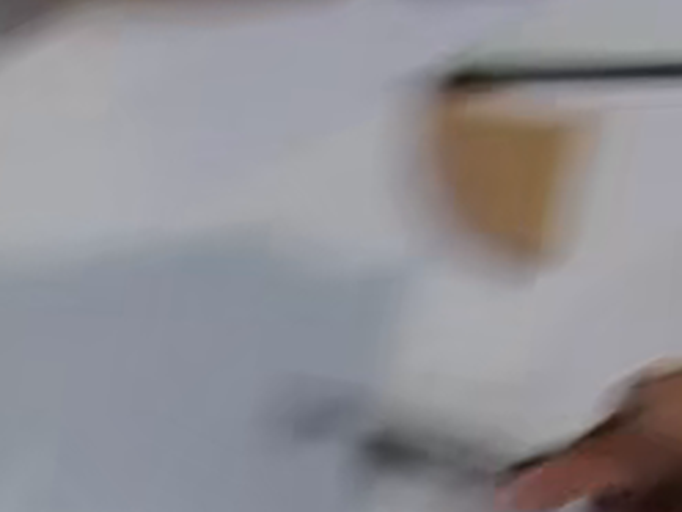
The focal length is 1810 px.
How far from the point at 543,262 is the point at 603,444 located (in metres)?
0.197

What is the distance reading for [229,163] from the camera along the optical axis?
87.0cm

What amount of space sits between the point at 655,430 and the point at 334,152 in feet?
0.854

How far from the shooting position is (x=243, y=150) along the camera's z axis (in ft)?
2.856

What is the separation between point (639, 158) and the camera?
87.0 cm

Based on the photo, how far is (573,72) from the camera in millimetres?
877

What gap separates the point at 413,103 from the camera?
0.877 meters

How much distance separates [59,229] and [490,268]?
0.204m

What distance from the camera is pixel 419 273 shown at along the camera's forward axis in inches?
34.02

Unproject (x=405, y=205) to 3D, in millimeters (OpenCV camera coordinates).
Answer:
(32, -25, 878)

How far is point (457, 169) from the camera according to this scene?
87.3 cm

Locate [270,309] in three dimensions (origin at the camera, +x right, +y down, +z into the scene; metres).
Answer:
(-0.033, 0.025, 0.853)

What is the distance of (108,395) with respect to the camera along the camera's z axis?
826mm

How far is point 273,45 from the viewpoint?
2.901 feet

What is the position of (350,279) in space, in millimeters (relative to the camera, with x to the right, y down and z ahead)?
(5, 11, 859)

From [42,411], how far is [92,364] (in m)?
0.033
